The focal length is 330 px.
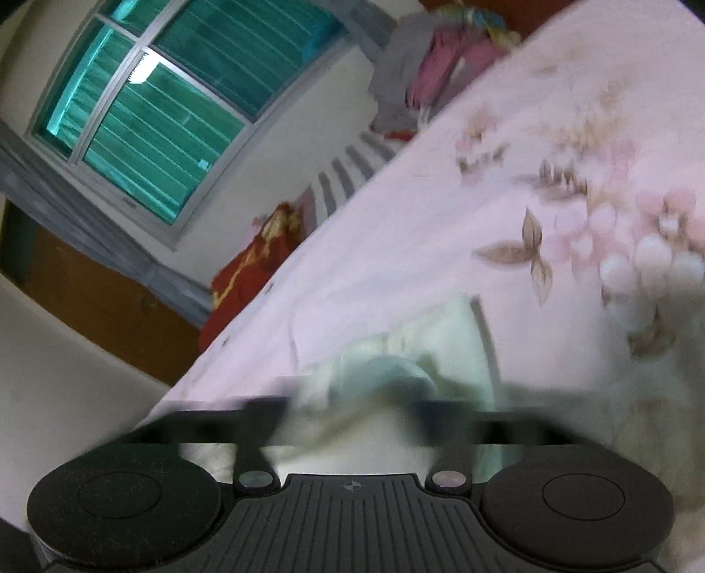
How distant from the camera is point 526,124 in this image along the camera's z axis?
0.205 metres

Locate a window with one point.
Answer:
(167, 101)

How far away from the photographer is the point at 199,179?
1.580m

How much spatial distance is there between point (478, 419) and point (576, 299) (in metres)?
0.090

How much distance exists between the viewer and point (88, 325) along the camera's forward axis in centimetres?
184.0

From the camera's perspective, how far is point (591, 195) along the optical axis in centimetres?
14.0

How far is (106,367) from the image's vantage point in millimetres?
2015

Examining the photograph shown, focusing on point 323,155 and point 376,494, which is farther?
point 323,155

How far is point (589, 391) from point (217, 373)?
39.7cm

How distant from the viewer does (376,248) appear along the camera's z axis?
0.268 m

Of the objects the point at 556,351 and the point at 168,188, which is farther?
the point at 168,188

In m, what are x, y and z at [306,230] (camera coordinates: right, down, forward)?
(-0.182, -0.291, 1.245)

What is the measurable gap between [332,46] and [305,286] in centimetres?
156.0

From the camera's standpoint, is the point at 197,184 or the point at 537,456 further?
the point at 197,184

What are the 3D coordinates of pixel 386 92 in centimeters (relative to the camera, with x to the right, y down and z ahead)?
(13.5, -84.9, 110.4)

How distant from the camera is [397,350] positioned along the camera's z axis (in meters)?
0.175

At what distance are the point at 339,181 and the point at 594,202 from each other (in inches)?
49.49

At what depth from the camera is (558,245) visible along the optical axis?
14.6cm
